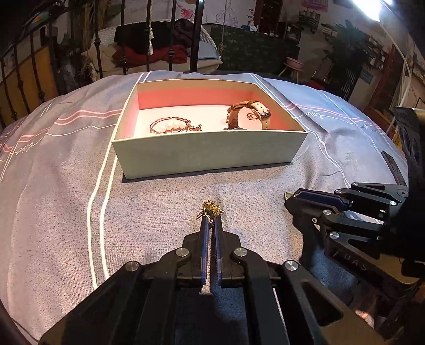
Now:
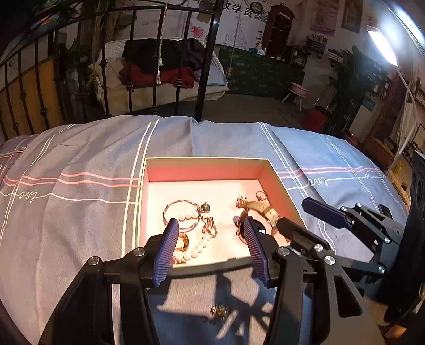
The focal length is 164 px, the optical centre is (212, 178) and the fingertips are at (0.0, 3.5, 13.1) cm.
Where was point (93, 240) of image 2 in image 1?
[78, 152]
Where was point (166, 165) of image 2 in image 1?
[155, 90]
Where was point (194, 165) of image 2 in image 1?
[183, 88]
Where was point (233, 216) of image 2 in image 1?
[223, 127]
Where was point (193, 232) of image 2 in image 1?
[179, 132]
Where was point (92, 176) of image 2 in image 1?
[86, 112]
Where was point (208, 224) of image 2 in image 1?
[194, 130]
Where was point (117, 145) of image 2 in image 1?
[110, 89]
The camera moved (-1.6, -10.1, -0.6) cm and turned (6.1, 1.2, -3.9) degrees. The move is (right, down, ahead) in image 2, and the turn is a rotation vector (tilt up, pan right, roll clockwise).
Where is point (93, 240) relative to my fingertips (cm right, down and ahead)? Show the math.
In image 1: (78, 152)
Lens distortion: too large to triangulate
Depth ≈ 15.3 cm
Right of the camera ≈ -14.8 cm
Down from the camera ≈ 7.7 cm
From the fingertips = (right, down, depth) - fingertips = (-14.8, 7.7, 15.3) - (0.0, 3.5, 13.1) = (-14.8, 4.2, 2.2) cm
Between the fingers? no
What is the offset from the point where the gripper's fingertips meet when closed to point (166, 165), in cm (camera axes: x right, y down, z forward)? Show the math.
In image 1: (155, 90)
Lens distortion: too large to triangulate
Depth ≈ 23.2 cm
Right of the camera = (x - centre x) × depth / focal length = (166 - 212) × 23.2 / 164 = -6.5 cm
Down from the camera = (y - centre y) × depth / focal length = (165 - 178) × 23.2 / 164 = -1.8 cm
From the fingertips = (right, down, depth) - fingertips = (-6.5, -1.8, 23.2) - (0.0, 3.5, 13.1) = (-6.5, -5.3, 10.1) cm
Between the fingers? no
